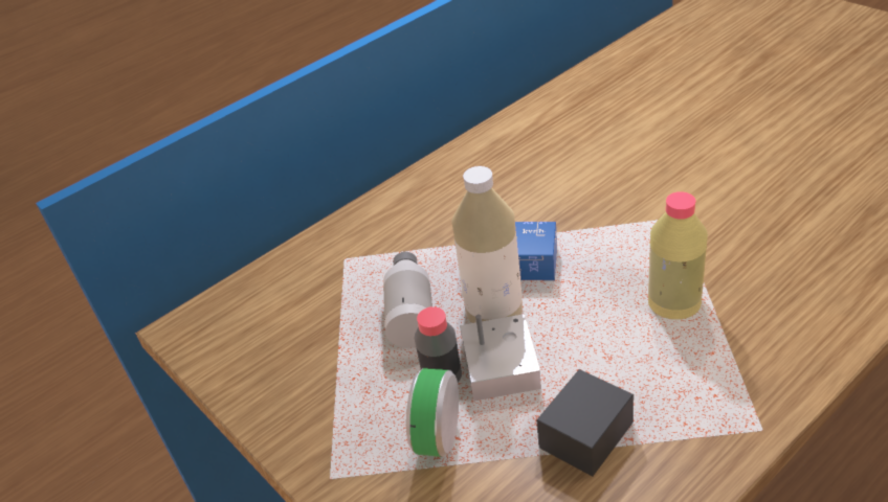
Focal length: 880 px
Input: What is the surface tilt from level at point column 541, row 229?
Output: 0 degrees.
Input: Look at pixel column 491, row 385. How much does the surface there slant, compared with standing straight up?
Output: 0 degrees.
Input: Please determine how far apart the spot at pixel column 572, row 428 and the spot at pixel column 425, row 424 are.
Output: 14 cm.
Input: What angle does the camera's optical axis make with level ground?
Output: 40 degrees.
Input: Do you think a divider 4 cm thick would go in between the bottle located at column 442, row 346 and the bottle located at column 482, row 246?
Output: Yes.
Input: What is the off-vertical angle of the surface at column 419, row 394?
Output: 73 degrees.
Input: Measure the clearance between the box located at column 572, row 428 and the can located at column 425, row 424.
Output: 9 cm.
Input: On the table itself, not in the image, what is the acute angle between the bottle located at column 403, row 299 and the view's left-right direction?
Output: 85 degrees.
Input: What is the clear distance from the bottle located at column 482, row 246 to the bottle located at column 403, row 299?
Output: 4 cm.
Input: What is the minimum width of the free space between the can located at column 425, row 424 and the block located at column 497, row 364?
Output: 2 cm.
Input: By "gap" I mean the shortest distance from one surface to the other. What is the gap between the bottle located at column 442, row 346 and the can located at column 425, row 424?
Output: 2 cm.
